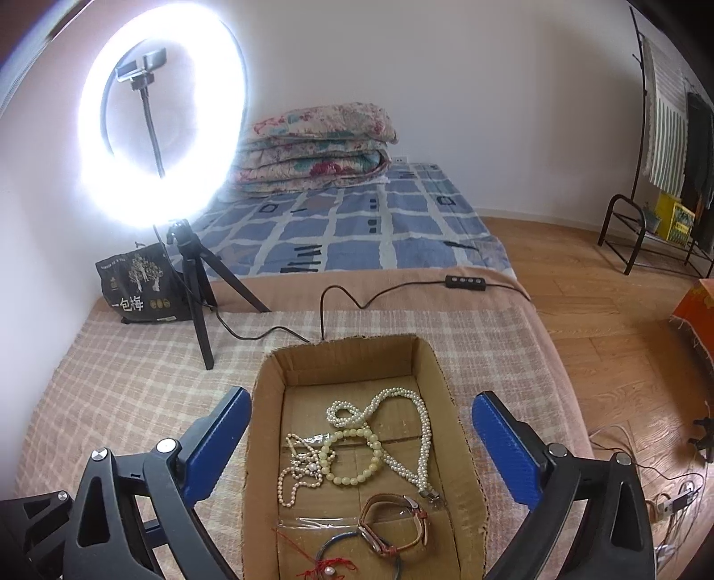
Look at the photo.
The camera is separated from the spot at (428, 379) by 270 mm.
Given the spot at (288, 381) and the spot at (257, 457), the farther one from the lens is the spot at (288, 381).
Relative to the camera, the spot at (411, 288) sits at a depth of 439 mm.
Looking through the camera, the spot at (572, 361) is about 664 mm away.
